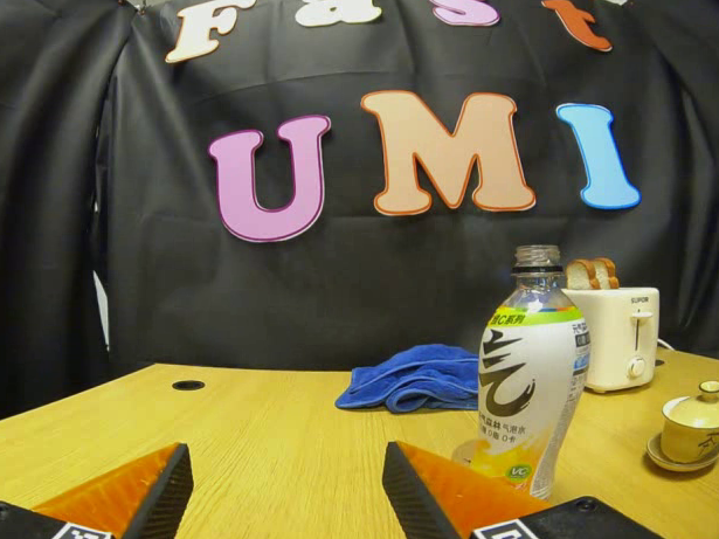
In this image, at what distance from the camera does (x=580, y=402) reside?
1.555 feet

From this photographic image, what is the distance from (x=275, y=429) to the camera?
0.426m

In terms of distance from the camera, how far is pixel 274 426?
1.437 ft

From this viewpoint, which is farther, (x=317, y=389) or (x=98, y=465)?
(x=317, y=389)

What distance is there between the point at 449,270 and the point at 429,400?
388mm

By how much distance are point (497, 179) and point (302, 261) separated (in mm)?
506

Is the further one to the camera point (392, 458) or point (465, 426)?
point (465, 426)

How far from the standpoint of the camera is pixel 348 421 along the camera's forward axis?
0.462 metres

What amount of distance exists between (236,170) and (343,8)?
659 mm

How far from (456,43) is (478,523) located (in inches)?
43.45

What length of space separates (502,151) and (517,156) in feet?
0.134

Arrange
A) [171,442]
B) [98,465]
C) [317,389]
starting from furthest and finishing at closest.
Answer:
[317,389]
[171,442]
[98,465]

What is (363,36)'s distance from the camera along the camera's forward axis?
2.758 ft

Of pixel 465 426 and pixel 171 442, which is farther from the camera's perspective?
pixel 465 426

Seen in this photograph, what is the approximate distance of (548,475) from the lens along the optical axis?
20.7cm

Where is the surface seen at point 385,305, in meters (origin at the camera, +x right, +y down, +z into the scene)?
(0.059, 0.091, 0.830)

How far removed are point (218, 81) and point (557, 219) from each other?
0.977 metres

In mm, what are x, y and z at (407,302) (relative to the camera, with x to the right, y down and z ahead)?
(108, 81, 827)

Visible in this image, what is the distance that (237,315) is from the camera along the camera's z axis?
854 millimetres

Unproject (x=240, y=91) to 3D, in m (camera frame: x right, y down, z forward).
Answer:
(-0.297, -0.554, 0.871)

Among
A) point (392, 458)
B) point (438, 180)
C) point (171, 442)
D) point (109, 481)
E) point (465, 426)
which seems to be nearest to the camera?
point (109, 481)

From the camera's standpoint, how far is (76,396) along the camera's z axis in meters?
0.459

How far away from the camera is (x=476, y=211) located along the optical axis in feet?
2.679
